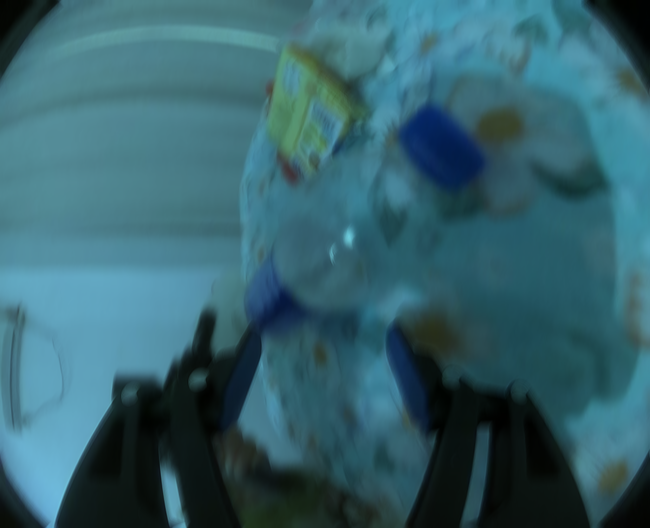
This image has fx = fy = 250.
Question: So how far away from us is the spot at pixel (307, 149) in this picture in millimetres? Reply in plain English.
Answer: I'd say 182 mm.

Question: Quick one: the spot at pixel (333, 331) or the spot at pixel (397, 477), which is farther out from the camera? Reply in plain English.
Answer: I'd go with the spot at pixel (333, 331).

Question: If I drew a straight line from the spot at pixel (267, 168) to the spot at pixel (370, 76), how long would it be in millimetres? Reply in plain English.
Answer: That's roughly 250 mm.

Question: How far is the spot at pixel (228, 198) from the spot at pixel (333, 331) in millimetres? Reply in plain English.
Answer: I'd say 1268 mm.

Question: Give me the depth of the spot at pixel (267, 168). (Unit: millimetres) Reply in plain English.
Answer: 362 mm.

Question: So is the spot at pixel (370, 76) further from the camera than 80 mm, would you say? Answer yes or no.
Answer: Yes

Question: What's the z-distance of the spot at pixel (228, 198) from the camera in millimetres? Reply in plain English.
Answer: 1265 mm, roughly.

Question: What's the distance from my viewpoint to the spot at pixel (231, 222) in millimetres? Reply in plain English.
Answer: The depth is 1414 mm.

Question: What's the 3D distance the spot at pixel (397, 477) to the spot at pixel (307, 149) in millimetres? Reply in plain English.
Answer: Best guess: 258 mm.

